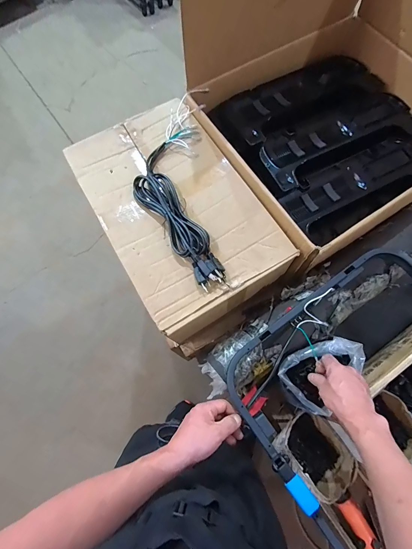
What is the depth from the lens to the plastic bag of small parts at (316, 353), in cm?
64.5
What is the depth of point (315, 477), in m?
0.637
